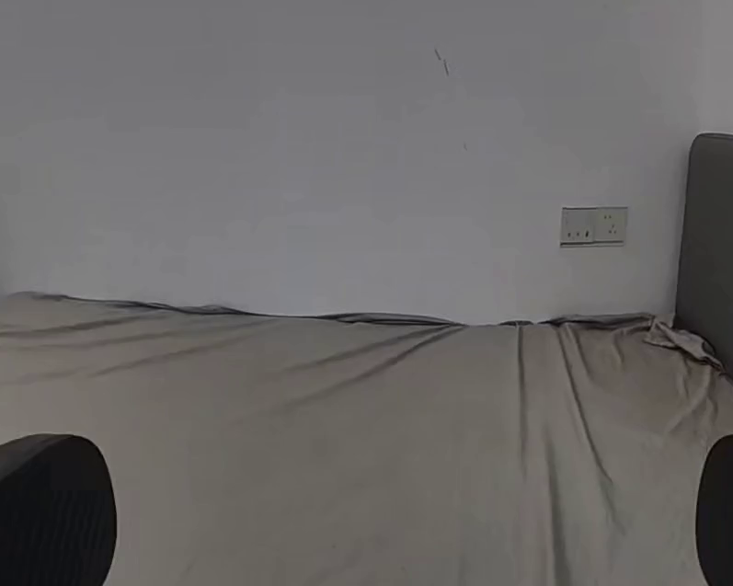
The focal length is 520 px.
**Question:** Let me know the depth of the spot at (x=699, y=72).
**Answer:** around 105.2 centimetres

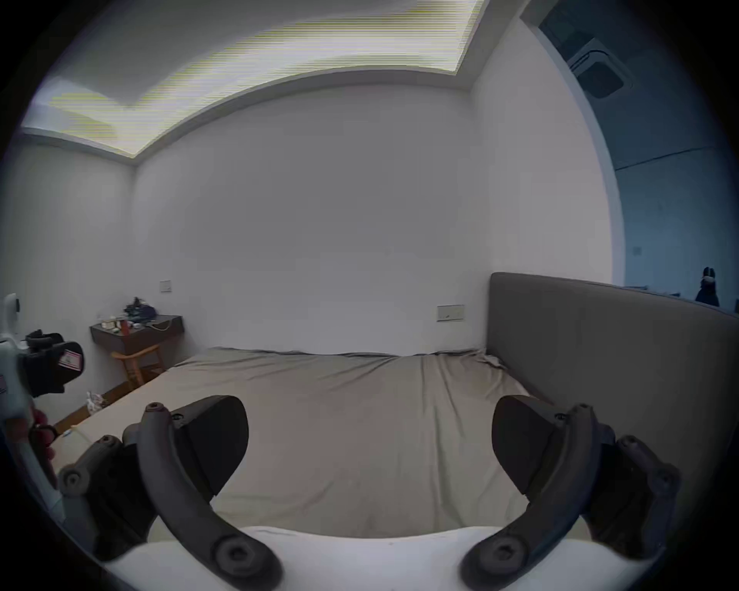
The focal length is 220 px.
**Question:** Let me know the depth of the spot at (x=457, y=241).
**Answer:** around 120.4 centimetres

